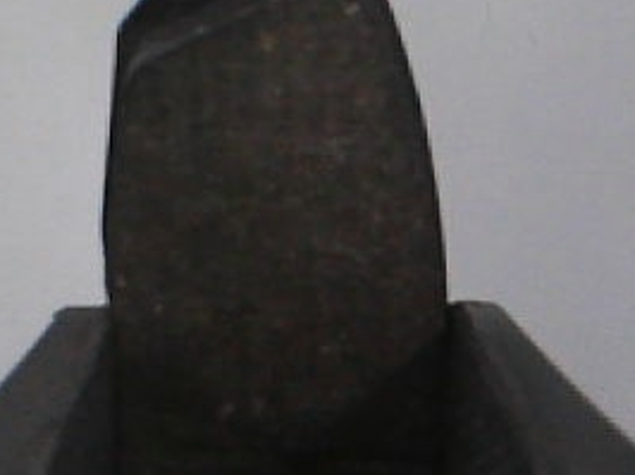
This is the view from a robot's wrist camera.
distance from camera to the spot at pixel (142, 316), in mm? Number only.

117

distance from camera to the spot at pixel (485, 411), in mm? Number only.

110

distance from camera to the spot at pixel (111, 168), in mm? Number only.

115

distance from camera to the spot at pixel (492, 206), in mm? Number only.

1569

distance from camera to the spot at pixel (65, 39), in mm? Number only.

1893

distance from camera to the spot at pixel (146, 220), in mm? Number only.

116

